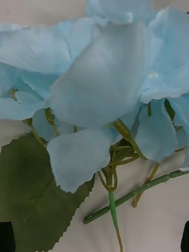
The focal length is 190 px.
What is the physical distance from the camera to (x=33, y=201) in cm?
14.7

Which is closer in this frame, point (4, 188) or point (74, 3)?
point (74, 3)

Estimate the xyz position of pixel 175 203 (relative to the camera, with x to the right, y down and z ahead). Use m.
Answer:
(0.087, 0.084, 0.198)

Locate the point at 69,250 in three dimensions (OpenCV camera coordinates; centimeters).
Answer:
(-2.8, 13.7, 20.1)

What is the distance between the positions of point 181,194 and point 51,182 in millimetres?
135

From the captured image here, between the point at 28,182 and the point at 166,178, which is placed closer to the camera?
the point at 28,182

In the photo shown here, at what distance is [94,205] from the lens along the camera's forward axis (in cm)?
18.3

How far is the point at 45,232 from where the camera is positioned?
0.478 ft

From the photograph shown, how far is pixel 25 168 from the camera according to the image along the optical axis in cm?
14.9

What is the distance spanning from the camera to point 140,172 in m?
0.176

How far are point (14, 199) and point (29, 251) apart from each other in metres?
0.040

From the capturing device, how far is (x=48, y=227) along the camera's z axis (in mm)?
148

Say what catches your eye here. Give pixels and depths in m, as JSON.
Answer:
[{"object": "crossing green stem", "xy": [138, 191], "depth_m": 0.172}]

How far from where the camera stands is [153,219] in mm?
202

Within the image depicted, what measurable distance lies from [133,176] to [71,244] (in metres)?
0.103

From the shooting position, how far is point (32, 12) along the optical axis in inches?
4.76

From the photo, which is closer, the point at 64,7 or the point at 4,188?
the point at 64,7

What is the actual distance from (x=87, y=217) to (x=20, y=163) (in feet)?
0.293
